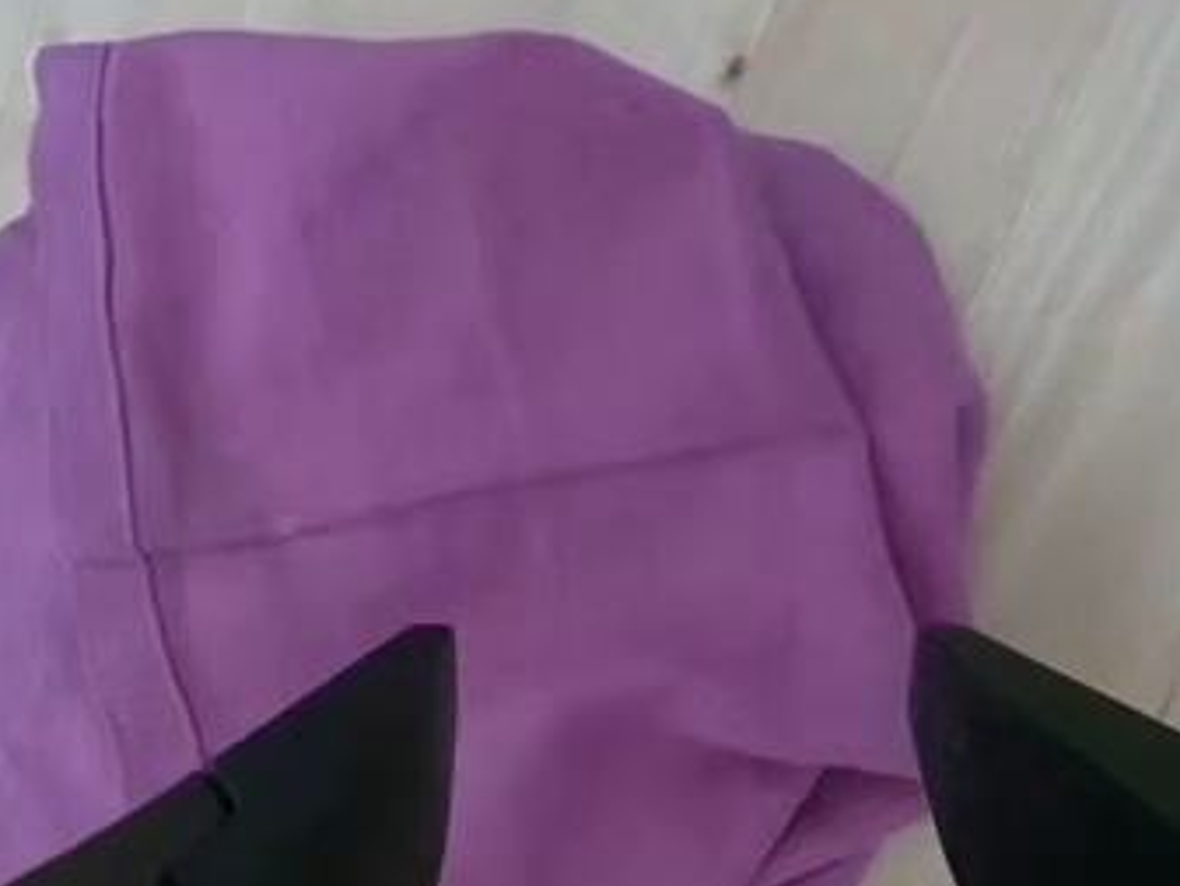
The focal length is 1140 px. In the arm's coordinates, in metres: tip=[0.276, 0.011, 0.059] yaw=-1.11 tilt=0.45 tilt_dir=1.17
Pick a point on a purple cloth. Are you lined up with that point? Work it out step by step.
Purple cloth: at (477, 372)
Spot straight below the gripper: (772, 621)
Offset right in the picture ≈ -0.042 m
Offset up in the picture ≈ 0.035 m
Picture right, in the arm's axes = (cos(yaw), sin(yaw)) = (cos(-1.11), sin(-1.11)) = (0.445, -0.896)
Picture up, in the arm's axes = (-sin(yaw), cos(yaw)) = (0.896, 0.445)
Move = offset right * picture right + offset up * picture up = -0.042 * (0.445, -0.896) + 0.035 * (0.896, 0.445) = (0.013, 0.053) m
Goal = tip + move = (0.276, 0.011) + (0.013, 0.053) = (0.289, 0.064) m
Length of the move = sqrt(0.013^2 + 0.053^2) = 0.055 m
Lined up (within 0.02 m)? 0.055 >= 0.02, so no
